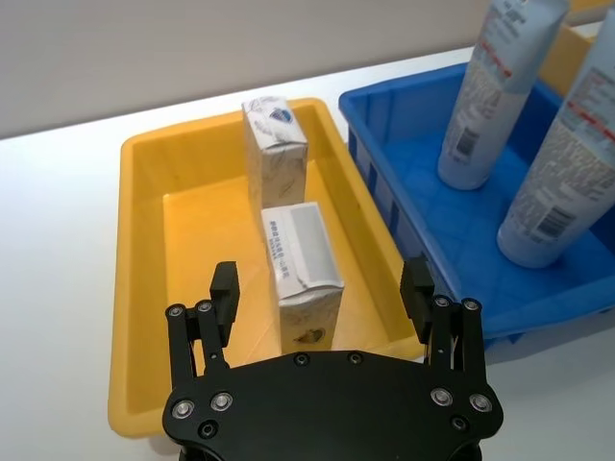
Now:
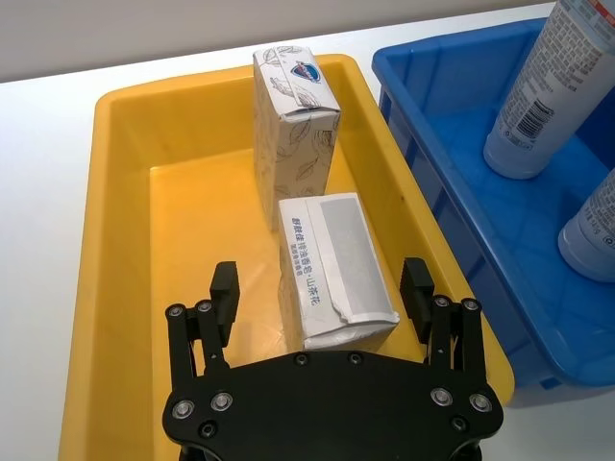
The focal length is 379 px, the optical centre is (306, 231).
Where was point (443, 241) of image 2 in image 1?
[388, 236]
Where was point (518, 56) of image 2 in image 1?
[458, 91]
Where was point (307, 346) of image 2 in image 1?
[280, 304]
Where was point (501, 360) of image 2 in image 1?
hidden
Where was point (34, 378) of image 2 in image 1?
[77, 364]
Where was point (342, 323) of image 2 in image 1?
[303, 288]
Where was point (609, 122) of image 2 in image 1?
[536, 140]
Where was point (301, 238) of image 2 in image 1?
[276, 234]
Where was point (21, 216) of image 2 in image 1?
[60, 239]
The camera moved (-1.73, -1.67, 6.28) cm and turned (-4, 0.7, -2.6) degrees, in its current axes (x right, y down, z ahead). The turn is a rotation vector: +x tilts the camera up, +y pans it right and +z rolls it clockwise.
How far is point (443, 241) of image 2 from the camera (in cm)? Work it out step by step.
In image 1: (388, 236)
Lens distortion: small
Corrected for the turn = (388, 236) rotated by (4, -0.7, 2.6) degrees = (384, 213)
Disparity in x = 384 - 443 = -59 px
Pixels from centre = 384 - 306 = 78 px
Depth = (focal length * move right - pixels from centre * move ahead) / disparity = (379 * (-1.73) - 78 * 6.28) / (-59) = (-655.67 - 489.84) / (-59) = -1145.51 / (-59) = 19.4 cm
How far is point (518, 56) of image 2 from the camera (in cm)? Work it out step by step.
In image 1: (458, 91)
Lens distortion: small
Corrected for the turn = (458, 91) rotated by (4, -0.7, 2.6) degrees = (464, 68)
Disparity in x = 464 - 518 = -54 px
Pixels from centre = 464 - 306 = 158 px
Depth = (focal length * move right - pixels from centre * move ahead) / disparity = (379 * (-1.73) - 158 * 6.28) / (-54) = (-655.67 - 992.24) / (-54) = -1647.91 / (-54) = 30.5 cm
